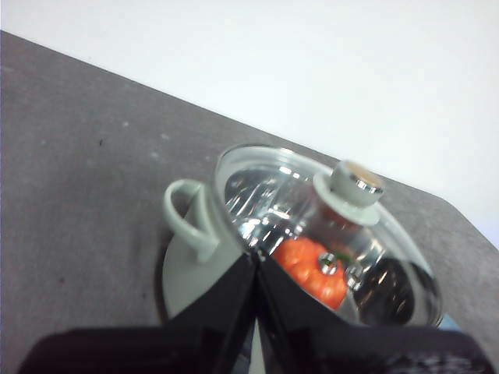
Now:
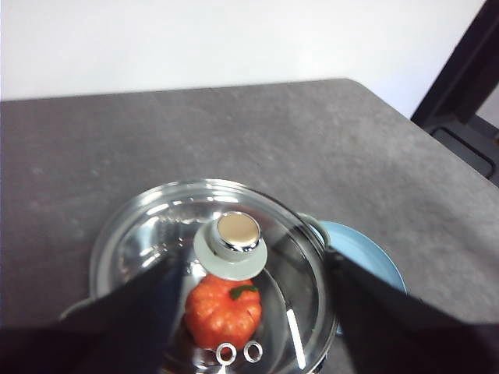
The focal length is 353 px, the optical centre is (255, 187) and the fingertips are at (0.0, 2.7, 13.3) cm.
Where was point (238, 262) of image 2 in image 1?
[351, 207]
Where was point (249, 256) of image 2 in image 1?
[363, 206]
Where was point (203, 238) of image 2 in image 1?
[321, 179]
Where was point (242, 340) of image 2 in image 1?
[323, 301]
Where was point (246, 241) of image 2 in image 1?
[369, 182]
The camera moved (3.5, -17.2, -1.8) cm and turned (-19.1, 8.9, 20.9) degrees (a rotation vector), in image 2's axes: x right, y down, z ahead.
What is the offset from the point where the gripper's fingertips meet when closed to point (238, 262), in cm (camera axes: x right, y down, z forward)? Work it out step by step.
Match in image 1: (351, 207)
Lens distortion: small
Corrected for the turn = (351, 207) rotated by (19.1, -8.9, -20.9) degrees = (277, 63)
Parallax in y = 63 - 262 = -199 px
Pixels from centre = 63 - 187 = -124 px
Depth = (focal length · move down - pixels from centre · move ahead) / parallax = (353 · (-17.2) - (-124) · (-1.8)) / (-199) = (-6071.6 - 223.2) / (-199) = -6294.8 / (-199) = 31.6 cm
Right of the camera = (x - centre x) · depth / focal length = (238 - 255) · 31.6 / 353 = -1.5 cm
Down from the camera = (y - centre y) · depth / focal length = (262 - 187) · 31.6 / 353 = 6.7 cm
From the fingertips = (right, down, depth) - fingertips = (-1.5, 6.7, 31.6) - (0.0, 2.7, 13.3) = (-1.5, 4.0, 18.3) cm
Between the fingers? no
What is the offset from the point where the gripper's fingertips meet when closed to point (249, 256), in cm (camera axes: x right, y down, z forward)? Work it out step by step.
Match in image 1: (363, 206)
Lens distortion: small
Corrected for the turn = (363, 206) rotated by (19.1, -8.9, -20.9) degrees = (288, 58)
Parallax in y = 58 - 256 = -198 px
Pixels from centre = 58 - 187 = -129 px
Depth = (focal length · move down - pixels from centre · move ahead) / parallax = (353 · (-17.2) - (-129) · (-1.8)) / (-198) = (-6071.6 - 232.2) / (-198) = -6303.8 / (-198) = 31.8 cm
Right of the camera = (x - centre x) · depth / focal length = (249 - 255) · 31.8 / 353 = -0.5 cm
Down from the camera = (y - centre y) · depth / focal length = (256 - 187) · 31.8 / 353 = 6.2 cm
From the fingertips = (right, down, depth) - fingertips = (-0.5, 6.2, 31.8) - (0.0, 2.7, 13.3) = (-0.5, 3.5, 18.5) cm
Between the fingers? no
